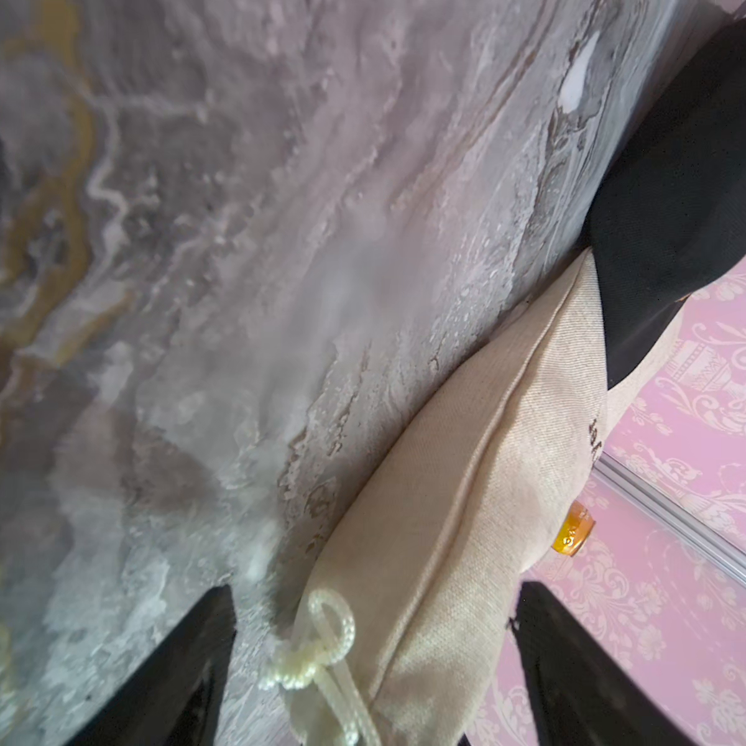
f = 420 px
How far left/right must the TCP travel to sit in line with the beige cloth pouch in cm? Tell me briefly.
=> Probably 0.2 cm right.
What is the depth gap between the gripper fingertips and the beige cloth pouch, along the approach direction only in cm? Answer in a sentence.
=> It's 1.0 cm.
